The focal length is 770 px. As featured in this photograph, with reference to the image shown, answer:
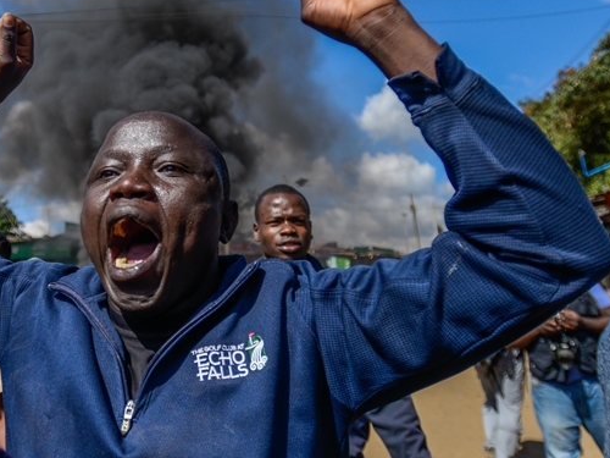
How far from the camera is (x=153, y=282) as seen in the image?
158cm

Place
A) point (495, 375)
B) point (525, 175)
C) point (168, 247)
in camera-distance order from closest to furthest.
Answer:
1. point (525, 175)
2. point (168, 247)
3. point (495, 375)

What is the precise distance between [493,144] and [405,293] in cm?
30

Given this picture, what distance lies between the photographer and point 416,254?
1.51 meters

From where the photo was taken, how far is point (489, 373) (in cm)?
627

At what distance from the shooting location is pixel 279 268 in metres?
1.71

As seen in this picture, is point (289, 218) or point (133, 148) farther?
point (289, 218)

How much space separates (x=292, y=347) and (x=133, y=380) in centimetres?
33

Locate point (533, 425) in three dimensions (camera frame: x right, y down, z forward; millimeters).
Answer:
(2330, 2033, 8860)

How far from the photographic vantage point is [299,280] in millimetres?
1702

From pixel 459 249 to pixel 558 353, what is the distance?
13.6 feet

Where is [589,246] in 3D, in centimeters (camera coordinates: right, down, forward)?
(46, 2, 138)

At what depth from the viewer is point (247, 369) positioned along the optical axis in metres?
1.50

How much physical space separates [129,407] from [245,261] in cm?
44

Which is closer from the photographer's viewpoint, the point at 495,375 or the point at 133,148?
the point at 133,148

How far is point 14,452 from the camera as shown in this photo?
5.28 ft

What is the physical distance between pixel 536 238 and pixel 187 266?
0.67 meters

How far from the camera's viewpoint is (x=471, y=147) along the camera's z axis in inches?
53.3

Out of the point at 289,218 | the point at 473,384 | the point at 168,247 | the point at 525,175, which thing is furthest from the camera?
the point at 473,384

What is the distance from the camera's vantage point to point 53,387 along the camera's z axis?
1.54m

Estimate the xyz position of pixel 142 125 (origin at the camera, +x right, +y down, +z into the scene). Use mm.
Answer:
(-372, -236, 1720)

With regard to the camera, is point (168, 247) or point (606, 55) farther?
point (606, 55)

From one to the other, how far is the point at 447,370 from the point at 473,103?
1.60ft
